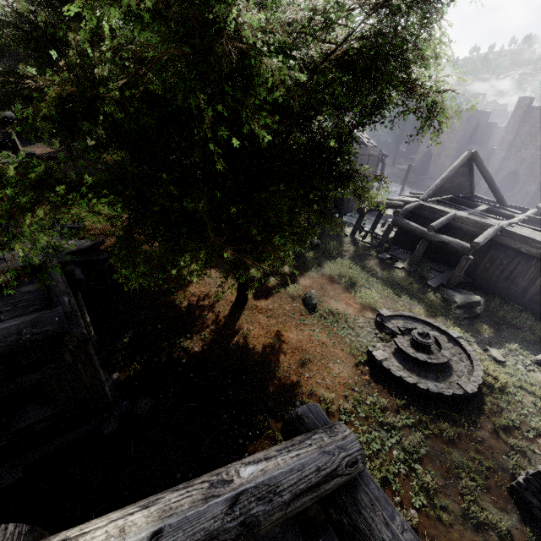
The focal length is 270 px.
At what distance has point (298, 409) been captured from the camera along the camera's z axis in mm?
2807

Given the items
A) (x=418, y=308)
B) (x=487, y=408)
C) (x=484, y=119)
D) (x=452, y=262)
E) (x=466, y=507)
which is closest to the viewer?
(x=466, y=507)

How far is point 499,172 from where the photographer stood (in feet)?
121

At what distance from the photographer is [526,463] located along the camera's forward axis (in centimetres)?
736

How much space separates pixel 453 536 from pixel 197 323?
8904 mm

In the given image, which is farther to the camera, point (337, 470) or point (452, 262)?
point (452, 262)

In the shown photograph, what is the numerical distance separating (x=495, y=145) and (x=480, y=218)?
167 ft

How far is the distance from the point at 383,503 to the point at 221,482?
1.43m

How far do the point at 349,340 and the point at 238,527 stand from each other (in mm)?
9694

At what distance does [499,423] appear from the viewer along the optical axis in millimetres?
8375

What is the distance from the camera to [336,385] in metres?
8.75

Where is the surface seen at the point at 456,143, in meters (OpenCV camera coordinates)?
(27.57, -18.90, 40.19)

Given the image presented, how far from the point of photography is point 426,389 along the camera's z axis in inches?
338

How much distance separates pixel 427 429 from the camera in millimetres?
7898

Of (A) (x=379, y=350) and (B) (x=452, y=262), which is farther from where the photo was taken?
(B) (x=452, y=262)

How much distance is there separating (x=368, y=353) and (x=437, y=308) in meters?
6.00

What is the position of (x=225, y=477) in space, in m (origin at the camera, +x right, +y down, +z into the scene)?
(-0.29, 1.30, 1.71)

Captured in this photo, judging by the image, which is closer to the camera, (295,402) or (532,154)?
(295,402)

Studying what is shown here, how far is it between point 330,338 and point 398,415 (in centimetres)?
335

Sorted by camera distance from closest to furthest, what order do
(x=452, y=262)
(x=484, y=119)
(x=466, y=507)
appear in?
(x=466, y=507)
(x=452, y=262)
(x=484, y=119)

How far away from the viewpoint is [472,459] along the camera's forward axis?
7.35 metres

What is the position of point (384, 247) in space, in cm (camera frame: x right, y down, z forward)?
(742, -152, 1766)

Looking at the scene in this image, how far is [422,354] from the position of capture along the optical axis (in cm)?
952
